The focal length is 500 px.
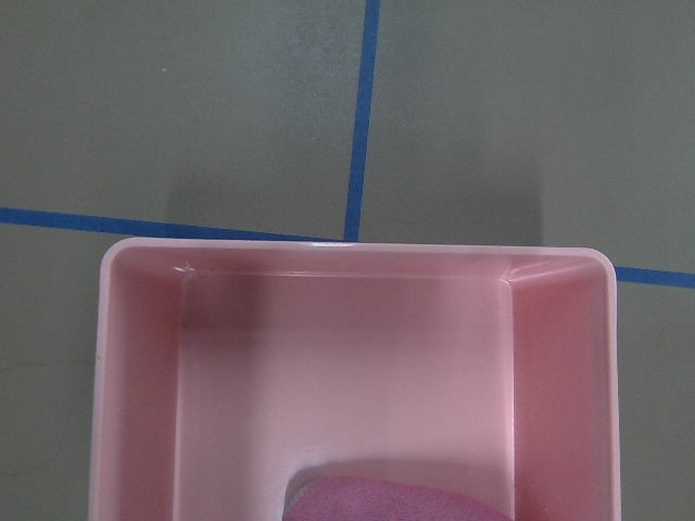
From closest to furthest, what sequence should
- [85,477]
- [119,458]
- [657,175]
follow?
[119,458] < [85,477] < [657,175]

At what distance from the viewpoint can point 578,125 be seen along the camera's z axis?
1.177ft

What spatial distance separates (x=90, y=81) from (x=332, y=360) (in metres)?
0.25

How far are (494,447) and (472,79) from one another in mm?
255

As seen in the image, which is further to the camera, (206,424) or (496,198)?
(496,198)

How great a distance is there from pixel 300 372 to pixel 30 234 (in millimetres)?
199

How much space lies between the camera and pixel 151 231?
0.33 metres

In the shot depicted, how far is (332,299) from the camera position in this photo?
0.34 meters

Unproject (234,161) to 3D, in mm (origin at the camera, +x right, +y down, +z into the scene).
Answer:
(-78, -66, 341)

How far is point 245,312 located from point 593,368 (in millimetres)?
209

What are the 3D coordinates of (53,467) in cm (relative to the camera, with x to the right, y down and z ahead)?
(-18.9, 13.4, 32.0)

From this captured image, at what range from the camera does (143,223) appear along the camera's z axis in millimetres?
334

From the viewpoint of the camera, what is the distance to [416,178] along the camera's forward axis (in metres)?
0.35

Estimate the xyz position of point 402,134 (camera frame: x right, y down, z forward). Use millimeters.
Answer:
(37, -87, 350)

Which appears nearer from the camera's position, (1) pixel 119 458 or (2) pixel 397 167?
(1) pixel 119 458

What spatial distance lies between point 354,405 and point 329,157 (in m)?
0.17

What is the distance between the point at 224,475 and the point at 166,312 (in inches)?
4.48

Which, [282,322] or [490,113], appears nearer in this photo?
[282,322]

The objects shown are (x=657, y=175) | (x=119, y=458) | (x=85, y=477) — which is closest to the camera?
(x=119, y=458)

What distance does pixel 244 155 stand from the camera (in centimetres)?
34.1

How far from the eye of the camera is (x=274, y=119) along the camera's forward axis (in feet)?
1.13

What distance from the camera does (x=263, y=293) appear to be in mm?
333

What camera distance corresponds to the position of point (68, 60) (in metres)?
0.34
